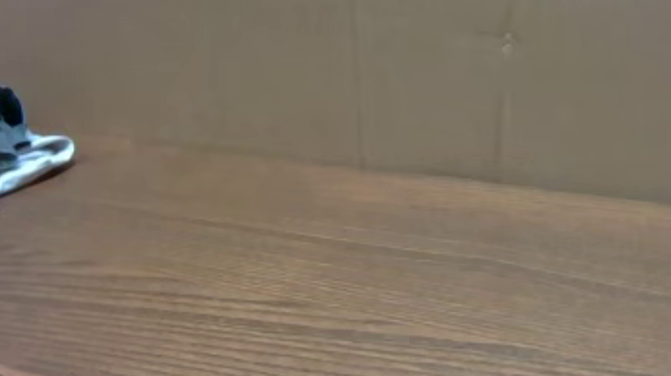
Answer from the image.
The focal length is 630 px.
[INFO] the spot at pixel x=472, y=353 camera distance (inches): 15.5
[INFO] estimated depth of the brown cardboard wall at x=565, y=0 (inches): 21.5
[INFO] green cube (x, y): no green cube in view
